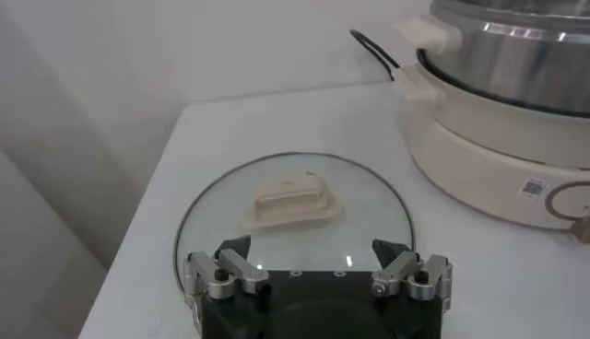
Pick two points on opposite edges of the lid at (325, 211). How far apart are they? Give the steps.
True size ≈ 27.5 cm
Opposite edges: (183, 219), (405, 207)
Apparent size = √((405 − 183)² + (219 − 207)²) = 222 px
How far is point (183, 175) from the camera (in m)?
0.460
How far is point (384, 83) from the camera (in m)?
0.649
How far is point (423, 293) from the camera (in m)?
0.145
